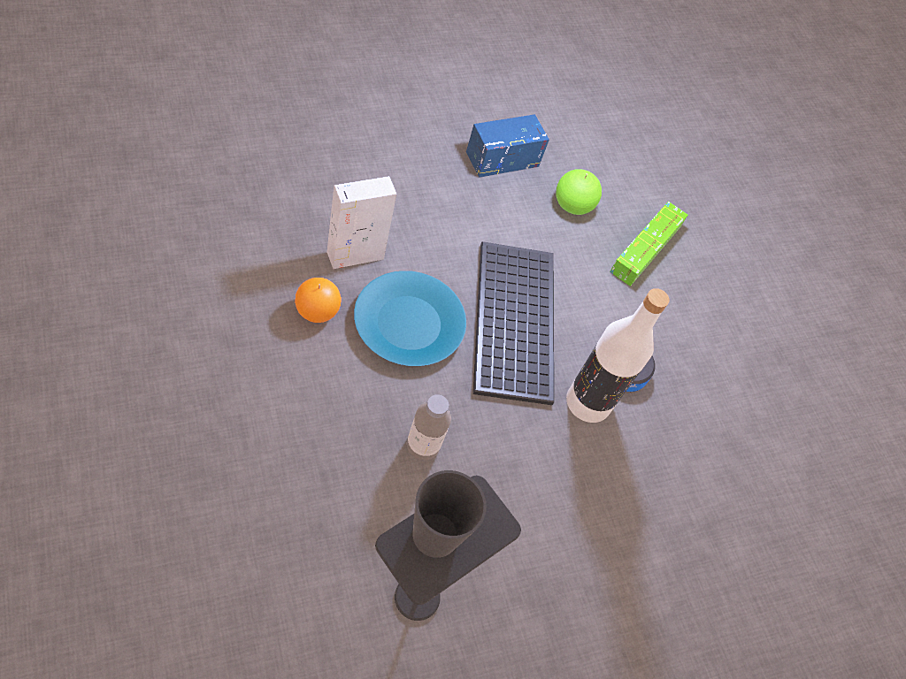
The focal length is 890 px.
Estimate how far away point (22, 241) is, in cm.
140.9
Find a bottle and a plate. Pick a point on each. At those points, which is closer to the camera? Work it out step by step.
Bottle: at (616, 361), depth ≈ 127.4 cm
Plate: at (410, 318), depth ≈ 146.2 cm
Compare the depths: 127.4 < 146.2
Closer: bottle
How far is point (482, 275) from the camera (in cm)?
152.3
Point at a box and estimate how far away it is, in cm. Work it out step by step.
Pixel: (360, 221)
Edge pixels: (330, 219), (389, 225)
Size in pixels = √((389 − 330)² + (225 − 219)²) = 59 px
Real size ≈ 9.6 cm
Distance = focal length × real size ÷ size in pixels = 890 × 9.6 ÷ 59 = 144.8 cm
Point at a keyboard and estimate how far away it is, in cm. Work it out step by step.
Pixel: (515, 324)
Edge pixels: (477, 321), (553, 325)
Size in pixels = √((553 − 477)² + (325 − 321)²) = 76 px
Real size ≈ 12.9 cm
Distance = focal length × real size ÷ size in pixels = 890 × 12.9 ÷ 76 = 151.1 cm
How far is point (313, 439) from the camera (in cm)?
132.3
